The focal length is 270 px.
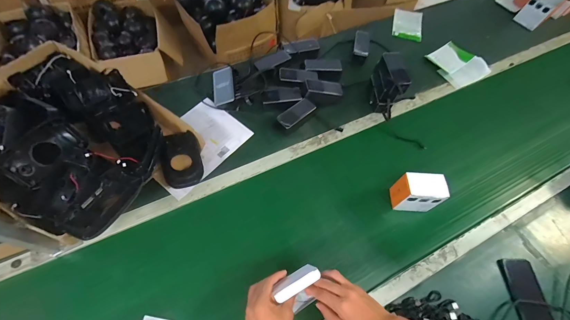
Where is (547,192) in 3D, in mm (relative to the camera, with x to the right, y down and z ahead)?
(770, 96, 800)

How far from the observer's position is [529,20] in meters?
1.19

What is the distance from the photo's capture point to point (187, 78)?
0.89m

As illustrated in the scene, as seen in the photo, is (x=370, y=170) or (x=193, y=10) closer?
(x=370, y=170)

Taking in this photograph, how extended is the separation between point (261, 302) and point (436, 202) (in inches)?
19.65

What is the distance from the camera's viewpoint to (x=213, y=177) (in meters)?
0.73

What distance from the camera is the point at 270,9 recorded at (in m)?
1.63

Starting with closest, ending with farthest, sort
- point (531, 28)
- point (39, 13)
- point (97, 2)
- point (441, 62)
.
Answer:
point (441, 62) < point (531, 28) < point (39, 13) < point (97, 2)

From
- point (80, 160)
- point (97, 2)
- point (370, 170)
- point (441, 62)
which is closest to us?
point (80, 160)

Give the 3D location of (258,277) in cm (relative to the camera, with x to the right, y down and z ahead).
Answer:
(-7.2, 32.2, 74.1)

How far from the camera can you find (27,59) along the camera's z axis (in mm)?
728

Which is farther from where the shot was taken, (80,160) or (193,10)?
(193,10)

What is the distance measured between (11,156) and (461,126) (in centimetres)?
140.7

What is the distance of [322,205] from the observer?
2.503 feet

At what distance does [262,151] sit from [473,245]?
0.62 m

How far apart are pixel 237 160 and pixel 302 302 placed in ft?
1.36

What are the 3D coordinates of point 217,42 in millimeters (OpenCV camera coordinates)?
(-403, -700, 1604)

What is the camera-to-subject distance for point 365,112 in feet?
2.97

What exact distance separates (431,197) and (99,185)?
0.77m

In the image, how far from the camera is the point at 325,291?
0.51m

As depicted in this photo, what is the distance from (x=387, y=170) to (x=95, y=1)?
6.441 ft

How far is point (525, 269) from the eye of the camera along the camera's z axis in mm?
675
